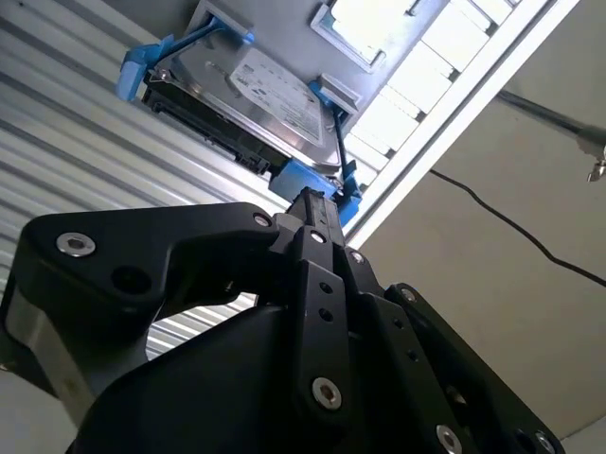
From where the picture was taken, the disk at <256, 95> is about 0.186 m away.
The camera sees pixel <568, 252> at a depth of 1.393 m.
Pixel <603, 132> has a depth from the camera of 0.407 m.
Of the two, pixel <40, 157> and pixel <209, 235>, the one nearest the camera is pixel <209, 235>.
